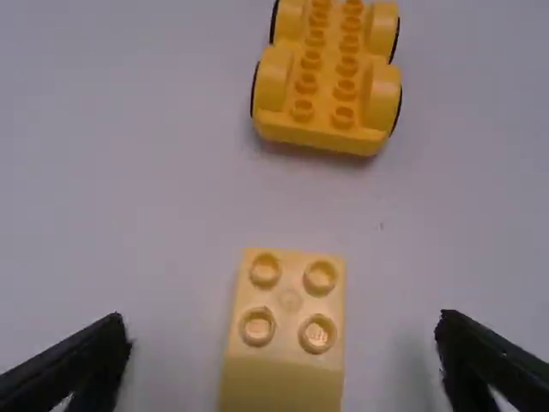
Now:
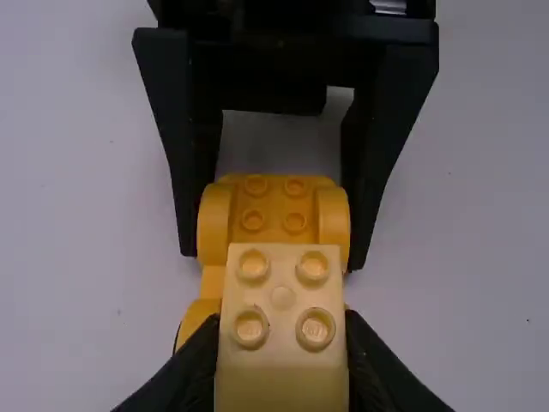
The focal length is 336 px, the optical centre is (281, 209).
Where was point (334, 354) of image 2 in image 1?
moved
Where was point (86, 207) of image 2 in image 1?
[177, 22]
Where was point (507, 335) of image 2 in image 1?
[516, 144]
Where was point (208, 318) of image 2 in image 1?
on the gripper
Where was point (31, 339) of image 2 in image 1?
[131, 90]
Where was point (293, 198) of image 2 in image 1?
[355, 13]
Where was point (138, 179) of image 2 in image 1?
[220, 12]
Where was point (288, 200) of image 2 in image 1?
[350, 14]
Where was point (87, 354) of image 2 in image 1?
[175, 104]
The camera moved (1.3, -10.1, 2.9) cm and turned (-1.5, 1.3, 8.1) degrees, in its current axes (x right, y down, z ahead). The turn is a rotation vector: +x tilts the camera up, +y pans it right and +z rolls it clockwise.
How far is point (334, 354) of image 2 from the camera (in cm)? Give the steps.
Match in image 1: it moved, so can't triangulate
Depth by eye: about 7.9 cm
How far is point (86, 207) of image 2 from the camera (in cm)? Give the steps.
Match in image 1: (177, 22)
Lens distortion: small
With the camera's turn undone = (177, 22) rotated by (1.5, -1.3, -8.1) degrees = (140, 26)
Shift in y = 26 - 207 = -181 px
Pixels from centre = 26 - 209 = -183 px
Depth = (focal length * move down - pixels from centre * move ahead) / shift = (336 * (-10.1) - (-183) * 2.9) / (-181) = (-3393.6 - (-530.7)) / (-181) = -2862.9 / (-181) = 15.8 cm
